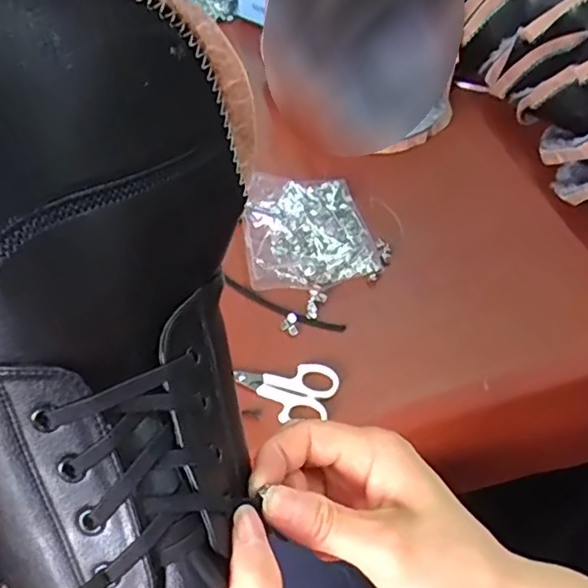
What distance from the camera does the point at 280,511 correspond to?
24.5cm

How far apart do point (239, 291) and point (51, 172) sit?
36.3cm

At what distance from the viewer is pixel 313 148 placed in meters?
0.711

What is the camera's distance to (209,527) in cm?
22.5

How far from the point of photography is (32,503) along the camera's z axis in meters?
0.214

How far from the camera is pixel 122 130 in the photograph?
217mm

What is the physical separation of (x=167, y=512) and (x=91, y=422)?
4.3 cm

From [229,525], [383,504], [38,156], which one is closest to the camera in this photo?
[38,156]

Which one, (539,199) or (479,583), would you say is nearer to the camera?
(479,583)

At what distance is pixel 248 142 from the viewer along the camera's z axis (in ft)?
0.873

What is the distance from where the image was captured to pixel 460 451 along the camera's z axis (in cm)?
56.0

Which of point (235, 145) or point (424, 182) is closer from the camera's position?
point (235, 145)

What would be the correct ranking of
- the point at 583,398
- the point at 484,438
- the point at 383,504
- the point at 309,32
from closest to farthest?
the point at 383,504, the point at 484,438, the point at 583,398, the point at 309,32

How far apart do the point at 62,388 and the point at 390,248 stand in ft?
1.446

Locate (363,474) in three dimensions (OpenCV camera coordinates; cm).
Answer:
(3.1, 7.9, 26.6)

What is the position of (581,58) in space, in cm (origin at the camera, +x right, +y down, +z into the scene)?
(28.8, -23.6, 60.7)

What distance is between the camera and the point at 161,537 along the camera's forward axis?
0.702ft

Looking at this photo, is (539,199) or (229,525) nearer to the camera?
(229,525)

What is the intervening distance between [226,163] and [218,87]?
0.109 ft

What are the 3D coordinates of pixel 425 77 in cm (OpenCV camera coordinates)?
(14.9, -24.6, 68.7)

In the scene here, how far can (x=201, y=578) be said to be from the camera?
0.222 metres

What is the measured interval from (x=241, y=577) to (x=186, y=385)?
0.074 m

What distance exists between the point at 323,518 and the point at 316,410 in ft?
0.806
